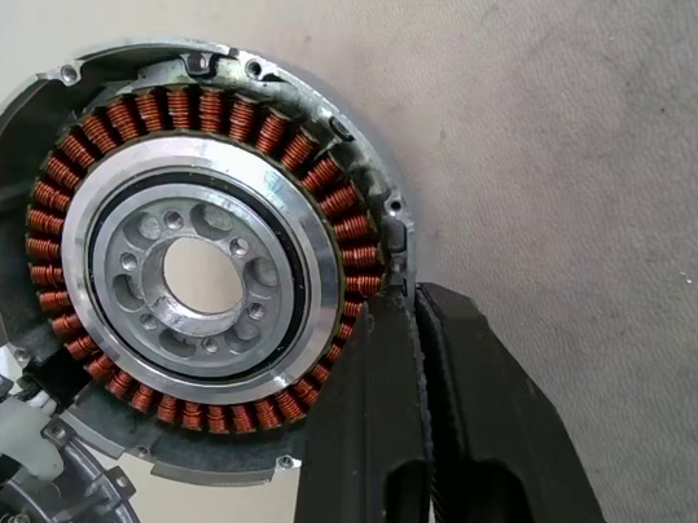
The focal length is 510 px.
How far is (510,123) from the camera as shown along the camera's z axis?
3.87 inches

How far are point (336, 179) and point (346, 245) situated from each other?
0.044ft

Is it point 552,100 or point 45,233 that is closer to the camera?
point 552,100

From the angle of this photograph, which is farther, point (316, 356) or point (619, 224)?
point (316, 356)

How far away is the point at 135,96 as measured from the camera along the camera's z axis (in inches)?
3.92

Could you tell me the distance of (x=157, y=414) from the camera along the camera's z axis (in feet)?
0.408

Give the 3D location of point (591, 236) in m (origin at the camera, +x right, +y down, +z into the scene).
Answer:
(0.044, -0.005, 0.091)

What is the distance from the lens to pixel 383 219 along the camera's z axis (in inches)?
3.84

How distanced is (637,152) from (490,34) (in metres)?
0.037

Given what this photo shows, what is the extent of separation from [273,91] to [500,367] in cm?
6.3

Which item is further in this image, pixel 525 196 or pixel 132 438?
pixel 132 438

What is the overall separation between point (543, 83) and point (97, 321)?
0.353ft

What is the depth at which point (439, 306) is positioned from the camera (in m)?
0.088

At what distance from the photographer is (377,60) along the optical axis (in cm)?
11.8

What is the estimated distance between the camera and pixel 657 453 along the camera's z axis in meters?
0.088

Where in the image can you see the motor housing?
(184, 259)

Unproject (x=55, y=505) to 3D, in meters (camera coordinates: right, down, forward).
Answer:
(-0.068, 0.057, 0.119)

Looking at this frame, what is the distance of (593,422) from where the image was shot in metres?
0.096
